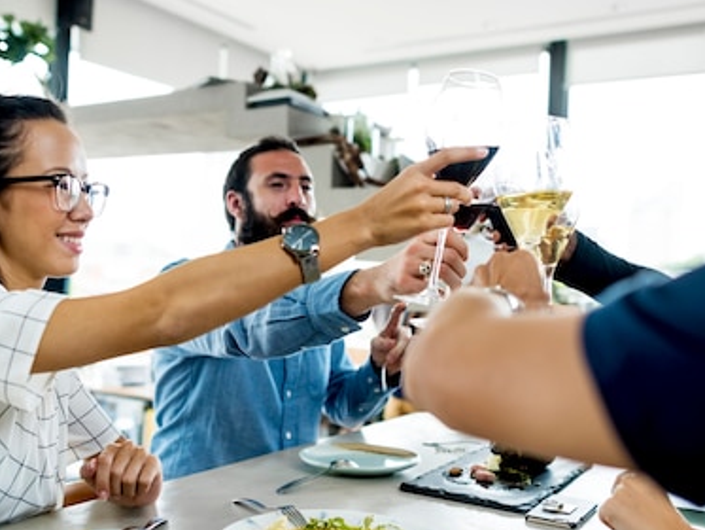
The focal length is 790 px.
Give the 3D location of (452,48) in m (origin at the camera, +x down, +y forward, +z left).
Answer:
(-1.71, 6.35, -0.79)

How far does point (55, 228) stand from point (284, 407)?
3.59 ft

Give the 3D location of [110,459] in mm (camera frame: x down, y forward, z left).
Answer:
(323, 1277, 403)

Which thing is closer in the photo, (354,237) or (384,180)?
(354,237)

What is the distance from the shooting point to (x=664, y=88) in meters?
5.97

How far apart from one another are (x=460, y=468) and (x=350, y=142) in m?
2.14

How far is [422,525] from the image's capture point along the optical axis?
47.5 inches

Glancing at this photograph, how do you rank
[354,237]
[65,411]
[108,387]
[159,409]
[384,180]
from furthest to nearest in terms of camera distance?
[108,387] > [384,180] > [159,409] > [65,411] > [354,237]

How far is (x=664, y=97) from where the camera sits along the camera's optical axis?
235 inches

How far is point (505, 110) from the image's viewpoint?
1.06 meters

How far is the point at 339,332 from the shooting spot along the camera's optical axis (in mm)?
1792

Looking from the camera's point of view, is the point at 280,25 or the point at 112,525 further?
the point at 280,25

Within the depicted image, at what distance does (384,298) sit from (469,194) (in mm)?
658

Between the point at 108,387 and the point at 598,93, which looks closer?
the point at 108,387

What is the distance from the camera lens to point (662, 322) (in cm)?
44

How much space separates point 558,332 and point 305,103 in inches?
118

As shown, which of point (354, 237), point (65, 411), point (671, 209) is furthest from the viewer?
point (671, 209)

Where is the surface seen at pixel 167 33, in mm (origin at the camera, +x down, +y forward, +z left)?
(-1712, 5795, 1373)

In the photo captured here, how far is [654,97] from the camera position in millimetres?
6008

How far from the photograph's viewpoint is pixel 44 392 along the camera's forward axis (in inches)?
46.3

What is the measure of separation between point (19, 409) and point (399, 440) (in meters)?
0.94

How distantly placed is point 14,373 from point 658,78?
19.0ft

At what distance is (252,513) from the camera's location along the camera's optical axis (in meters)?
1.22
